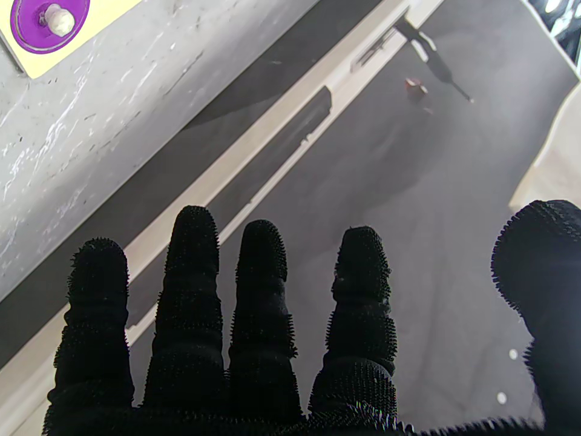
What's the as-the-crow-flies distance from the purple circle at [49, 22] to the surface at [236, 20] (cm)? Answer: 28.4
How distant is the surface at [87, 307] from the surface at [427, 364] (cm)? Answer: 69.4
Quick one: the surface at [236, 20] or the purple circle at [49, 22], which is farther out from the camera? Answer: surface at [236, 20]
